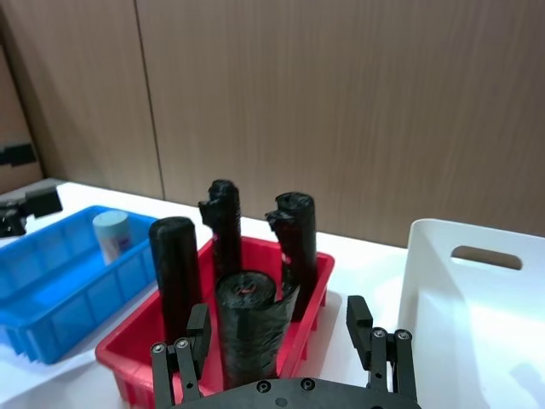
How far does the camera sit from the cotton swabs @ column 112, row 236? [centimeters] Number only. 49.3
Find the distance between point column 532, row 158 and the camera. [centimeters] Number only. 46.6
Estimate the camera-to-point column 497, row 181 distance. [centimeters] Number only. 49.4
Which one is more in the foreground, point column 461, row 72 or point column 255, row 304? point column 255, row 304
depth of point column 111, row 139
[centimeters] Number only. 74.8
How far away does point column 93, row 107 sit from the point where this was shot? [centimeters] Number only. 72.7
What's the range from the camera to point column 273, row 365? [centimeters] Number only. 26.0
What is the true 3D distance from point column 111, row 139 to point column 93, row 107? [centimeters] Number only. 7.5
